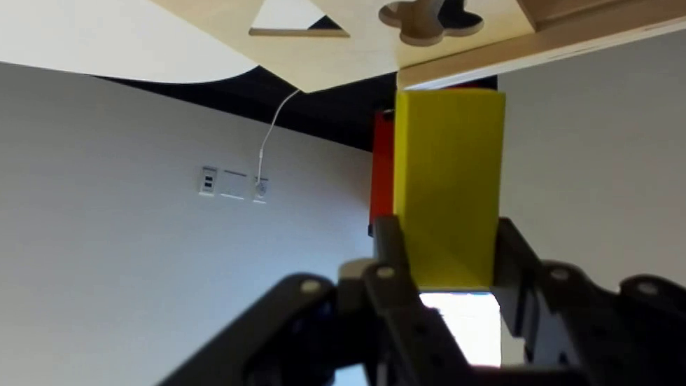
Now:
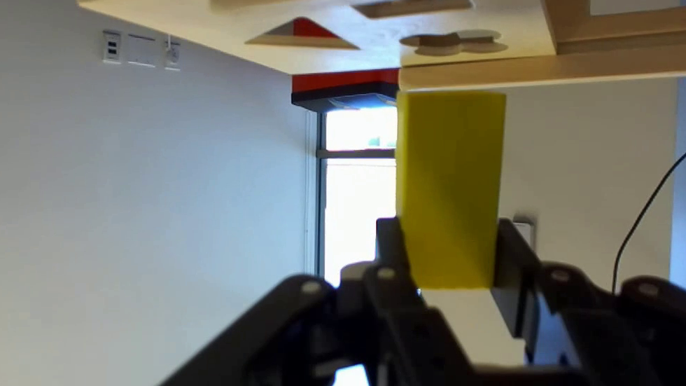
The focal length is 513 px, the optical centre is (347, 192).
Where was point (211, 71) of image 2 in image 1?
[294, 204]
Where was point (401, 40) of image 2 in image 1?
[381, 16]
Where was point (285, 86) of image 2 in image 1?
[364, 220]
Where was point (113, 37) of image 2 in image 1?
[209, 172]
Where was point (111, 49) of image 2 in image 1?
[207, 183]
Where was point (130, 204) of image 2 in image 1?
[206, 329]
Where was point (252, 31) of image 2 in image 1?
[249, 12]
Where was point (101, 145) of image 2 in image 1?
[187, 269]
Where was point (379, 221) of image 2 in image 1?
moved
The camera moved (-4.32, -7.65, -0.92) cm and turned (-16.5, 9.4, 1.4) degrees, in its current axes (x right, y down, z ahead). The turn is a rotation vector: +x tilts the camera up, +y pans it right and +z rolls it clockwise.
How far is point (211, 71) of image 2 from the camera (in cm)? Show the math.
Match in image 1: (294, 204)
Lens distortion: small
Without the rotation = (294, 204) rotated by (16.5, -9.4, -1.4) degrees = (201, 53)
Disparity in y = 53 − 71 = -18 px
Pixels from centre = 53 − 192 = -139 px
Depth = (focal length × move down − pixels from centre × move ahead) / disparity = (513 × (-7.65) − (-139) × (-0.92)) / (-18) = (-3924.45 − 127.88) / (-18) = -4052.33 / (-18) = 225.1 cm
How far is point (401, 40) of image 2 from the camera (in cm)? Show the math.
Match in image 1: (381, 16)
Lens distortion: small
Without the rotation = (381, 16) rotated by (16.5, -9.4, -1.4) degrees = (288, -174)
Disparity in y = -174 − 40 = -214 px
Pixels from centre = -174 − 192 = -366 px
Depth = (focal length × move down − pixels from centre × move ahead) / disparity = (513 × (-7.65) − (-366) × (-0.92)) / (-214) = (-3924.45 − 336.72) / (-214) = -4261.17 / (-214) = 19.9 cm
